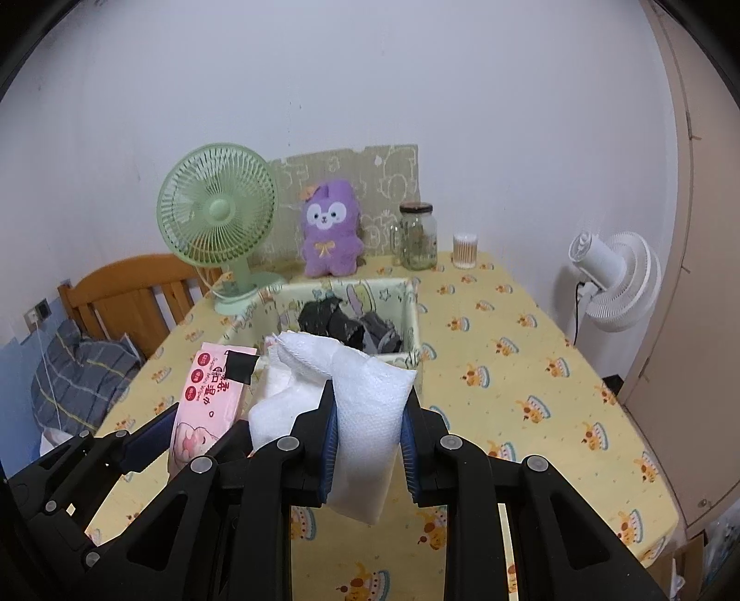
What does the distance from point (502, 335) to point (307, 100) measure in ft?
2.11

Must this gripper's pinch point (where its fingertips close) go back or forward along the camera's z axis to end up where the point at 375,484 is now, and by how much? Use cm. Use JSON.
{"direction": "back", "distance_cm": 2.6}

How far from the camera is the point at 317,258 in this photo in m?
0.60

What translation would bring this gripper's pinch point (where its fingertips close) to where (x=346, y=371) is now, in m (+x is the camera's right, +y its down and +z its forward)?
(-0.009, -0.015, -0.020)

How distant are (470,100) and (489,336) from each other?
1.863 feet

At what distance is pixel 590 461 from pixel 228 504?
30.0 cm

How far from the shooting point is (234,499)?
0.06m

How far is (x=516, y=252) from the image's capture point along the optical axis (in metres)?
0.70

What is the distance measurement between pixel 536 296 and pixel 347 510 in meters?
0.86

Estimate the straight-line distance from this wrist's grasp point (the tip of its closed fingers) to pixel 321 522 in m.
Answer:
0.15

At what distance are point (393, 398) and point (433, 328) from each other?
1.075ft

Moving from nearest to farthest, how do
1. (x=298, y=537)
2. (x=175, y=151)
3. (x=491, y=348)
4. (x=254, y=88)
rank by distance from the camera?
(x=298, y=537), (x=491, y=348), (x=254, y=88), (x=175, y=151)

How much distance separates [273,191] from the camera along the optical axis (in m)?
0.44

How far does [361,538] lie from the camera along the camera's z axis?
0.17 m

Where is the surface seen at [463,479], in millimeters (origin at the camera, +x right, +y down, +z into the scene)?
(24, 41, 61)

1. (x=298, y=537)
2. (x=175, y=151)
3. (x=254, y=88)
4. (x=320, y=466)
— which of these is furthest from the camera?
(x=175, y=151)

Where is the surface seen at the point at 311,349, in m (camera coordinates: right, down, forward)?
(-0.025, 0.014, 0.123)

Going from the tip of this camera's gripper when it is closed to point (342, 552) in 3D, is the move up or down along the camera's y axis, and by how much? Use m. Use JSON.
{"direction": "down", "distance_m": 0.146}

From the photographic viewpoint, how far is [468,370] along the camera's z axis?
0.33 meters

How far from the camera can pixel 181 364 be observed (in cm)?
39.1

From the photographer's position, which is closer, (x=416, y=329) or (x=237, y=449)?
(x=237, y=449)

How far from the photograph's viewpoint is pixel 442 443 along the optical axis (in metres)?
0.08

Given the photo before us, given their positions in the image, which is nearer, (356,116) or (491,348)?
(491,348)

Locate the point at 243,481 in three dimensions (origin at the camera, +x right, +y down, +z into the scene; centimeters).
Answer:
(-3.5, 4.6, 6.4)

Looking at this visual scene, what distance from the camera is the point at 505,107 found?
50.5cm

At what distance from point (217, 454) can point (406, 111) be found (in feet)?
2.31

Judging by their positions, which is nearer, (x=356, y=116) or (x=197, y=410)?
(x=197, y=410)
